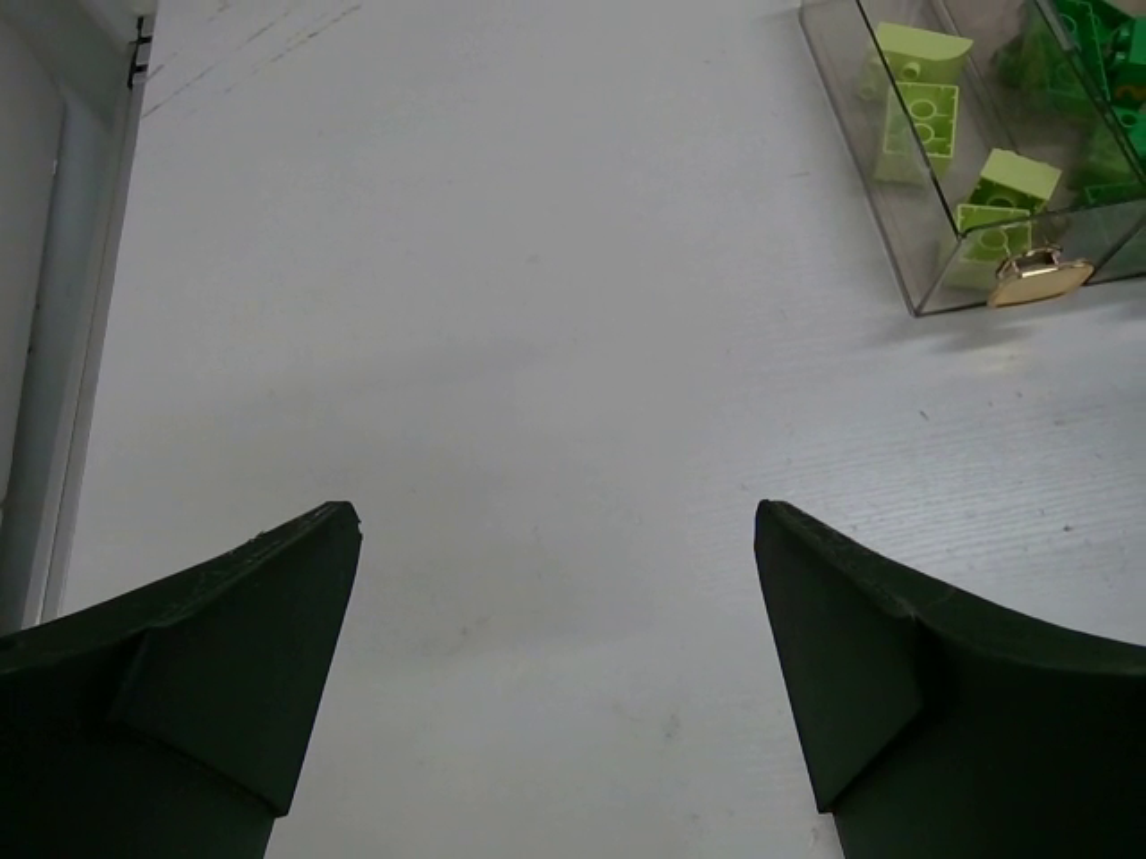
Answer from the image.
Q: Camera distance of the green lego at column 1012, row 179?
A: 319mm.
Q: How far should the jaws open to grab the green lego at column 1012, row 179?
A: 32mm.
